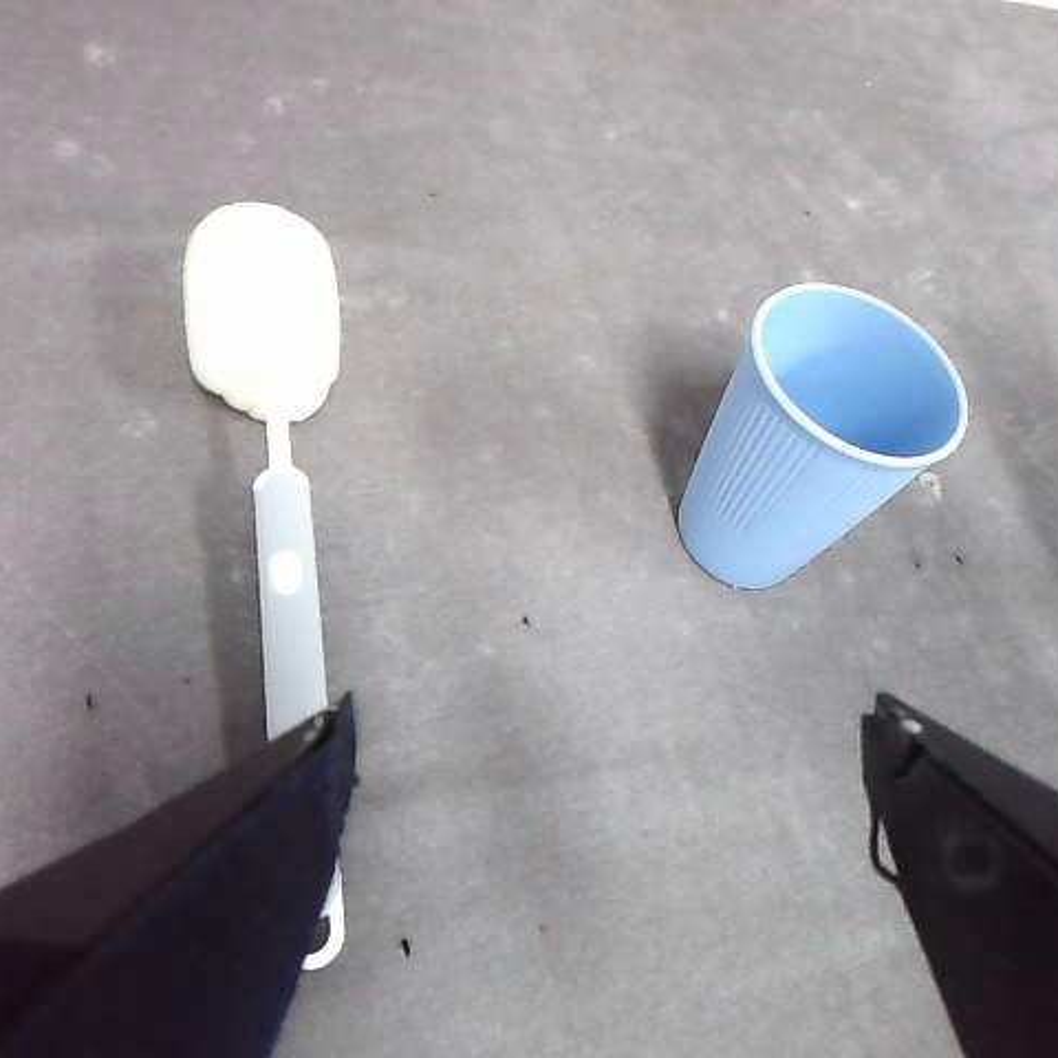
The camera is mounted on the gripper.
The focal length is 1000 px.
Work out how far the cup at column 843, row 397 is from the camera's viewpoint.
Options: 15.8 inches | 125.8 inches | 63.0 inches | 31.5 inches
15.8 inches
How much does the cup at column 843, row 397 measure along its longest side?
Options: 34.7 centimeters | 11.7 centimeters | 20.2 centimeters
11.7 centimeters
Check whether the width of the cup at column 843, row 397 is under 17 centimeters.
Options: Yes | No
Yes
